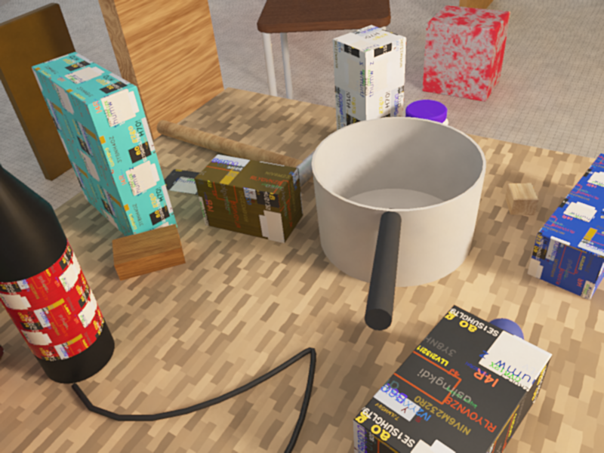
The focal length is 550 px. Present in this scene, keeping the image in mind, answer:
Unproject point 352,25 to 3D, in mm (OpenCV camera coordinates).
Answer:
(163, -644, 1756)

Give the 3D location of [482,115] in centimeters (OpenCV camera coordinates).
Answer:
(69.9, -43.0, 213.2)

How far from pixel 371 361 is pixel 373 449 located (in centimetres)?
12.5

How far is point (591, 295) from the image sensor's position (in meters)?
0.60

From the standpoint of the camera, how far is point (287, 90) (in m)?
2.34

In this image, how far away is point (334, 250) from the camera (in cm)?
66.0

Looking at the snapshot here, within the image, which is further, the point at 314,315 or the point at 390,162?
the point at 390,162

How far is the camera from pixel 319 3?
1906 millimetres

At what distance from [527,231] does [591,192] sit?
8.8 cm

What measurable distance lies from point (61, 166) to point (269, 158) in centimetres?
146.2

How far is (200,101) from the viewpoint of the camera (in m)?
1.90

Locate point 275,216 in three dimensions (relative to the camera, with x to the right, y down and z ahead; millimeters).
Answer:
(-33, -13, 692)

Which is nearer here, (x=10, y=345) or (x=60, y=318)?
(x=60, y=318)

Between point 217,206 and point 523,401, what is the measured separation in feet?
1.43

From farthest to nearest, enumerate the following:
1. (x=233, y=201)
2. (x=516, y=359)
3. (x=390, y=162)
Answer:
(x=390, y=162) → (x=233, y=201) → (x=516, y=359)

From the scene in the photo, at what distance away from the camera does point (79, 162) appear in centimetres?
75.1

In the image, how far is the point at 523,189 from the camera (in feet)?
2.37

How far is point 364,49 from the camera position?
71.6 cm

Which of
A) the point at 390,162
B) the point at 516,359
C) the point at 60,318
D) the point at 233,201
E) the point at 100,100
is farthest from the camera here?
the point at 390,162

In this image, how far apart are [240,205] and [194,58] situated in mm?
1259

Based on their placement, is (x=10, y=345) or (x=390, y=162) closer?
(x=10, y=345)

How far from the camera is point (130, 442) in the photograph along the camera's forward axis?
516 millimetres

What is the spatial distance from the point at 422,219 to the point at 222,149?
0.42 m
